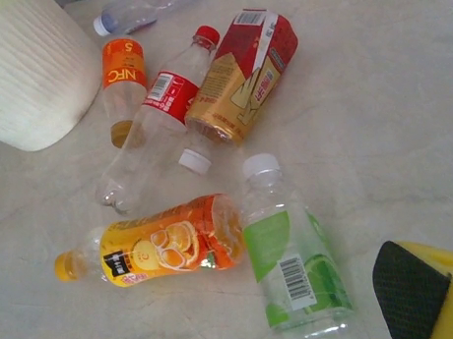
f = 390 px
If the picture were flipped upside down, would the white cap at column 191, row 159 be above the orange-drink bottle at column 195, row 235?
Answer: no
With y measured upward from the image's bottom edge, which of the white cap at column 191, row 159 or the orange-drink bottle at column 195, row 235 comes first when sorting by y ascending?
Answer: the orange-drink bottle
